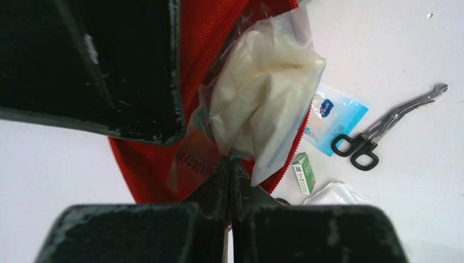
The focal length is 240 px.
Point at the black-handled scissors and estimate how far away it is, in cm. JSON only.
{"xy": [363, 144], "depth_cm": 31.8}
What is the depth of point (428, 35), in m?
0.238
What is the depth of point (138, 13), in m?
0.066
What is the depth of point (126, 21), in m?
0.064
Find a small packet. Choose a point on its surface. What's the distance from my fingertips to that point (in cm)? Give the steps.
Where the fingertips would meet: pixel (230, 160), depth ≈ 14.9 cm
Small packet: pixel (337, 113), depth ≈ 31.5 cm
Forward = object depth - fingertip depth = 31.5 - 14.9 = 16.6 cm
Right of the fingertips ≈ 14.1 cm
Down from the fingertips ≈ -4.4 cm
Total distance = sqrt(forward^2 + right^2 + down^2) = sqrt(16.6^2 + 14.1^2 + (-4.4)^2) = 22.2 cm
